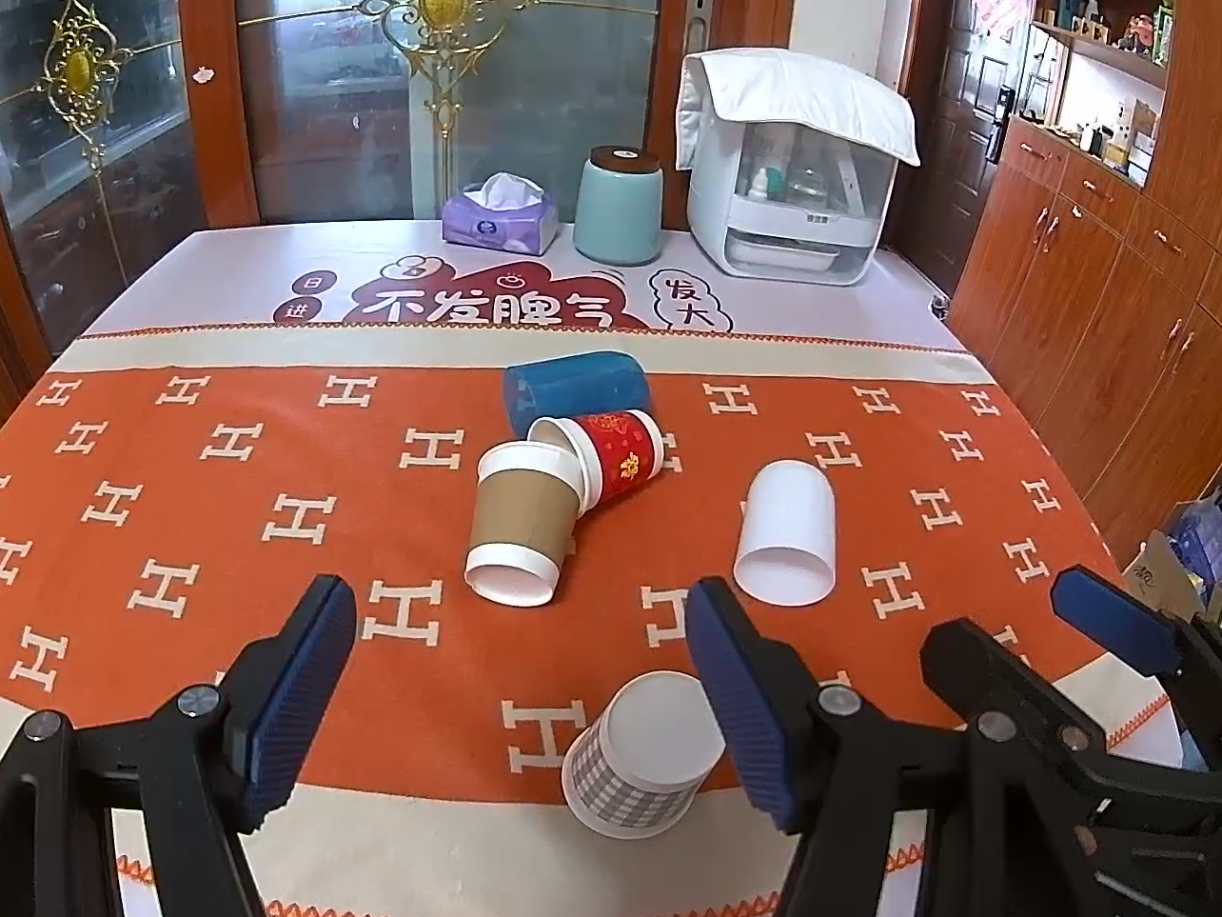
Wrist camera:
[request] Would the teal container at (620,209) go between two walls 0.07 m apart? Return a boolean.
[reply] false
